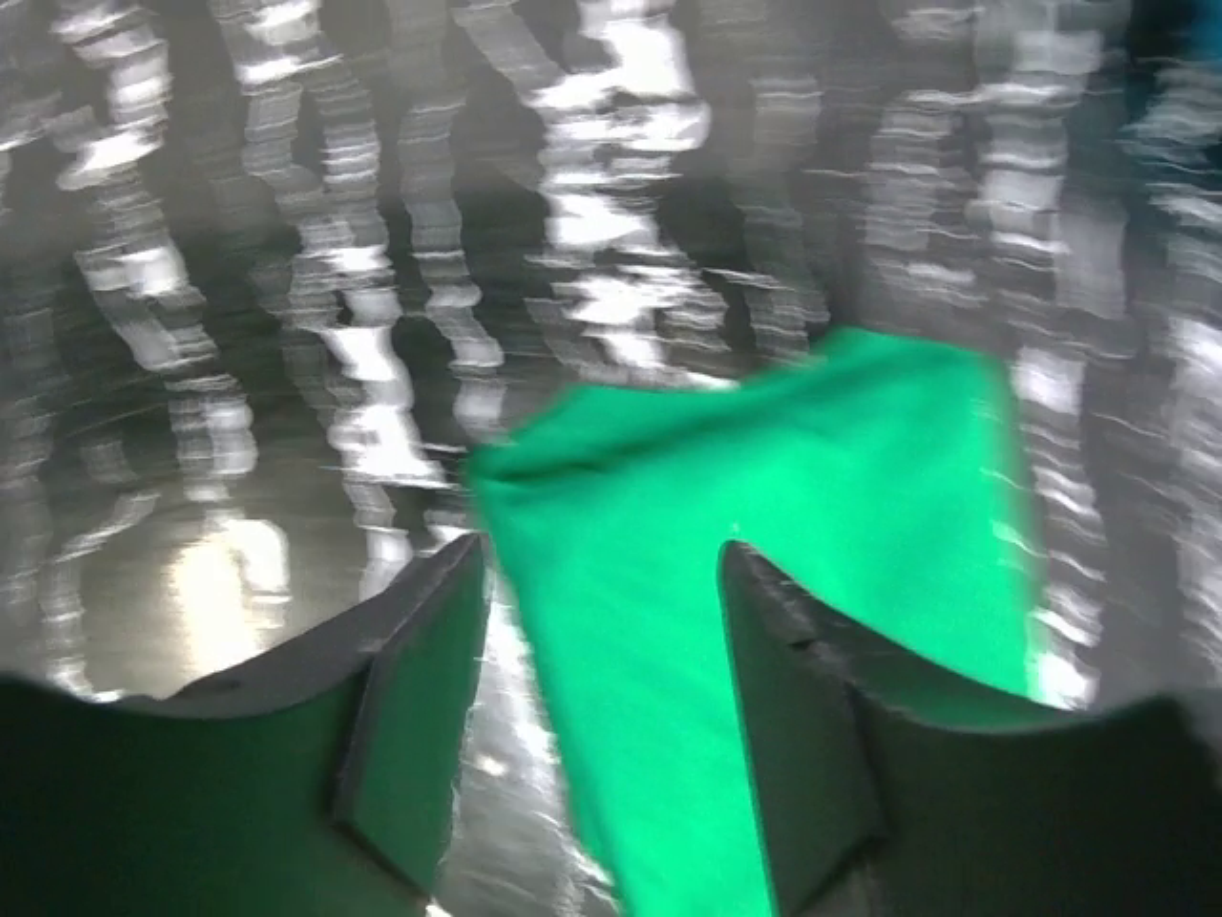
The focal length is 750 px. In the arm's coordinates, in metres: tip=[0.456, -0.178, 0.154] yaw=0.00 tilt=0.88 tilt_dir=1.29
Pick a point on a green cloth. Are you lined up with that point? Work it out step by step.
Green cloth: at (860, 463)
Spot straight below the gripper: (488, 502)
Offset right in the picture ≈ 0.148 m
Offset up in the picture ≈ 0.016 m
Picture right, in the arm's axes = (cos(yaw), sin(yaw)) = (cos(0.00), sin(0.00)) = (1.000, 0.000)
Picture up, in the arm's axes = (-sin(yaw), cos(yaw)) = (0.000, 1.000)
Move = offset right × picture right + offset up × picture up = 0.148 × (1.000, 0.000) + 0.016 × (0.000, 1.000) = (0.148, 0.016) m
Goal = tip + move = (0.456, -0.178) + (0.148, 0.016) = (0.604, -0.162) m
Distance to move = √(0.148² + 0.016²) = 0.149 m
Lined up (within 0.02 m)? 0.149 ≥ 0.02, so no
